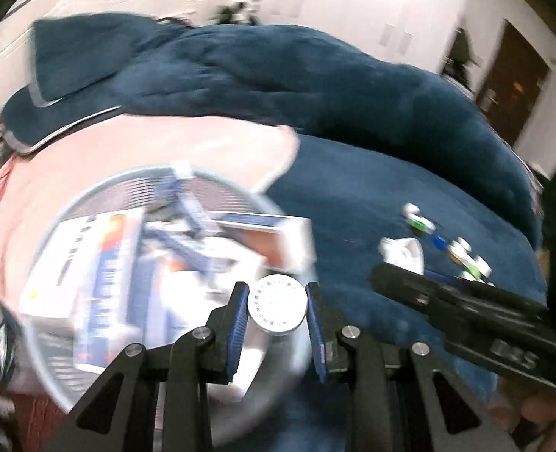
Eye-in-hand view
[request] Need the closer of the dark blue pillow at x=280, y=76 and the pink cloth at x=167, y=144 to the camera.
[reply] The pink cloth, it seems.
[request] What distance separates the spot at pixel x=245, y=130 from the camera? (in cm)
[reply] It's 47.5 cm away.
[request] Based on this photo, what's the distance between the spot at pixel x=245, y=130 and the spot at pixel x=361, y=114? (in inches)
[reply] It's about 10.6 in.
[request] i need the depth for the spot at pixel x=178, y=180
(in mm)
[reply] I'd say 206 mm.
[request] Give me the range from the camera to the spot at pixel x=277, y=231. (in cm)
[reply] Its depth is about 15.3 cm.
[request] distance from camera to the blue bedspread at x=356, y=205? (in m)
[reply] It's roughly 0.365 m from the lens.
